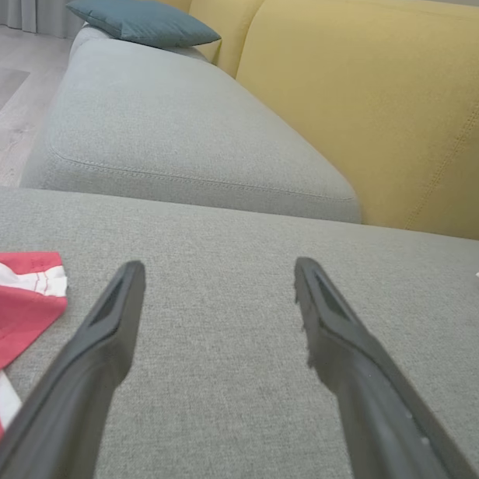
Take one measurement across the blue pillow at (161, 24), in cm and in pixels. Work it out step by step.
Physical size ≈ 66.1 cm
Endpoints: (67, 4), (220, 37)
Apparent size = √((220 − 67)² + (37 − 4)²) = 157 px
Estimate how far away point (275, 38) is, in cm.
120.7
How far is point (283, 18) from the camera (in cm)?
117.5
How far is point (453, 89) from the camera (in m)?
0.58
